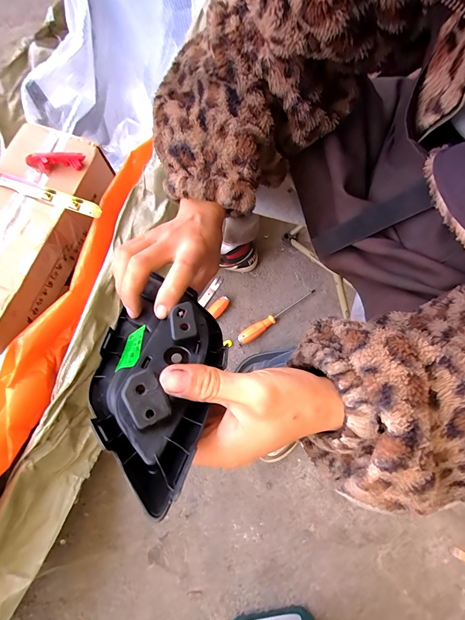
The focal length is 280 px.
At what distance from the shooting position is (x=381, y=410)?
0.17 metres

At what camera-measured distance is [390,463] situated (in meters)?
0.17

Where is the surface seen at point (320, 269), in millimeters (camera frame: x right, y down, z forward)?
(256, -118, 824)

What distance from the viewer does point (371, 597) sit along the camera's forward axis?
24.74 inches

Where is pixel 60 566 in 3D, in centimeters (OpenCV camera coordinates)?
(-36.0, 53.7, 59.2)

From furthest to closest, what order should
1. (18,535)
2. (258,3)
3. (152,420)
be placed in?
(18,535)
(258,3)
(152,420)

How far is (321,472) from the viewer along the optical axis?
238 millimetres

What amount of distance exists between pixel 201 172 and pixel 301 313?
569 millimetres

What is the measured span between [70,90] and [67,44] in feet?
0.34

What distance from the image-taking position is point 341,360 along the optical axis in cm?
20.7

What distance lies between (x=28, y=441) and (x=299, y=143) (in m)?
0.73

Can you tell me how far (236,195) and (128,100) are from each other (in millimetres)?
913

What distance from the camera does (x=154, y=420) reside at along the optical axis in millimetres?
170

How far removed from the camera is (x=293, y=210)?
0.48 metres

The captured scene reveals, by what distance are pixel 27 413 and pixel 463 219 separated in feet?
2.51

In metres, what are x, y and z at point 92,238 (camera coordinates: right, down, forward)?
(-0.315, -0.160, 0.635)

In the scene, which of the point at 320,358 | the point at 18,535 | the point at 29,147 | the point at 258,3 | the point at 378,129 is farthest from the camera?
the point at 29,147

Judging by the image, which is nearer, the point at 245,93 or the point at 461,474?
the point at 461,474

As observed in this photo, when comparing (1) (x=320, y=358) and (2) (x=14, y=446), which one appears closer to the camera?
(1) (x=320, y=358)

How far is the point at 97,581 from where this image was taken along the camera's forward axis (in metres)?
0.66

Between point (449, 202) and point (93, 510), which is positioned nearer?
point (449, 202)

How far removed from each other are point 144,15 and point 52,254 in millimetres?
788

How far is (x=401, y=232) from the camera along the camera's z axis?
0.36 meters
